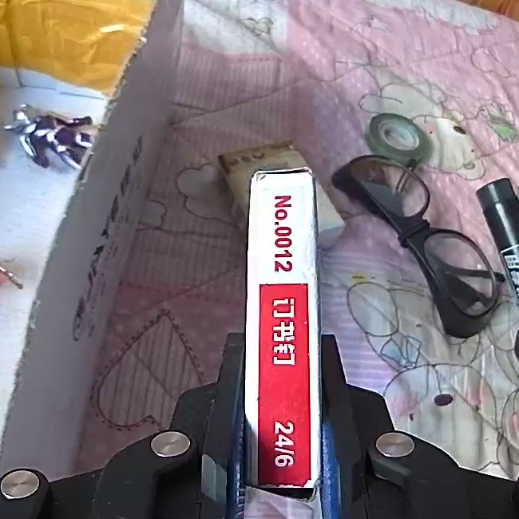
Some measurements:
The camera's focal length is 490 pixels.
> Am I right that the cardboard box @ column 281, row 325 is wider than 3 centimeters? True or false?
false
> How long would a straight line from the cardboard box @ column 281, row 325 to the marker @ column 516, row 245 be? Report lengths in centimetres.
9.9 centimeters
